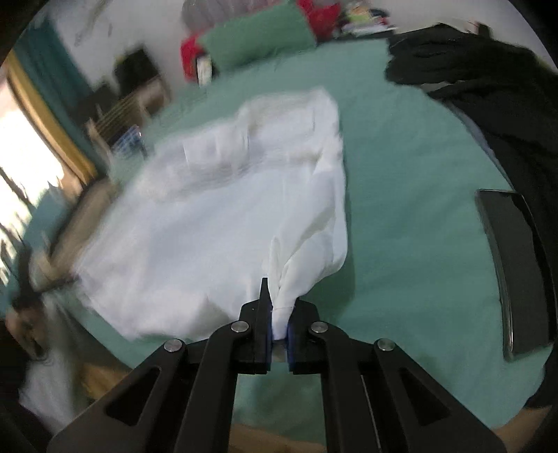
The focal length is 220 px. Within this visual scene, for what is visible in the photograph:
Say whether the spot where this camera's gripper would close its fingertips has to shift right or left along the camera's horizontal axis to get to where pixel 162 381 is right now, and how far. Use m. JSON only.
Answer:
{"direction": "left", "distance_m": 0.035}

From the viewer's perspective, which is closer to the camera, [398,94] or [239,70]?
[398,94]

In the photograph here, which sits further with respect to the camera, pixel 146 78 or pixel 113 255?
pixel 146 78

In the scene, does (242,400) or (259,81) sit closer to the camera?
(242,400)

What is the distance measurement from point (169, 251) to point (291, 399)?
0.196 metres

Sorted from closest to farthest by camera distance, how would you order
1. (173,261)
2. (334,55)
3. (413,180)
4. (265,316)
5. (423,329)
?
(265,316)
(423,329)
(413,180)
(173,261)
(334,55)

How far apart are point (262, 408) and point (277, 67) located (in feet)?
3.102

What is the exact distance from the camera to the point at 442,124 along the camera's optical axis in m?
0.197

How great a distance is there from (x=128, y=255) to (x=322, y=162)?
0.853 feet

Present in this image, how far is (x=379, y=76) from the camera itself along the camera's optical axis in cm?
34.4

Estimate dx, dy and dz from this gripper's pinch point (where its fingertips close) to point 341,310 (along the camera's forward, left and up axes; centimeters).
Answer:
(0.6, -4.2, -1.7)

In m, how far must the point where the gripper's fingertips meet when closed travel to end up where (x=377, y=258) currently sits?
0.076

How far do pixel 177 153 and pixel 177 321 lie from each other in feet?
0.989

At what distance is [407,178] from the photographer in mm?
175

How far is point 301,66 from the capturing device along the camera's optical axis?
56.2 centimetres

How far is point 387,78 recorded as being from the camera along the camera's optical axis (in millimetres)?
326

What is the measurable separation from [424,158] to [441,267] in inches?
4.86

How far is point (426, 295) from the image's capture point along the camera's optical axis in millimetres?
115

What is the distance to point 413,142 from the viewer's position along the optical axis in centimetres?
19.6

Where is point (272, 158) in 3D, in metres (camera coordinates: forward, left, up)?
(0.237, 0.006, 0.084)

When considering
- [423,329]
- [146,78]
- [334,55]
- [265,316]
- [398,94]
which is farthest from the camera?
[146,78]

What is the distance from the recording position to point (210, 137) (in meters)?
0.321

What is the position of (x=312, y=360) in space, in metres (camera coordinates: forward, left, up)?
(0.063, -0.012, -0.044)

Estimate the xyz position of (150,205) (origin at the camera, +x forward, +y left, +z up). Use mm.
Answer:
(302, 206, 43)

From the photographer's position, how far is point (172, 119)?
0.728 metres

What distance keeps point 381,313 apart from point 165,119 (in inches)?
42.84

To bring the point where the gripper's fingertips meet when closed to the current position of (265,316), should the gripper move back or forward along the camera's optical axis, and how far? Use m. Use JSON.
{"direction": "back", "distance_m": 0.046}
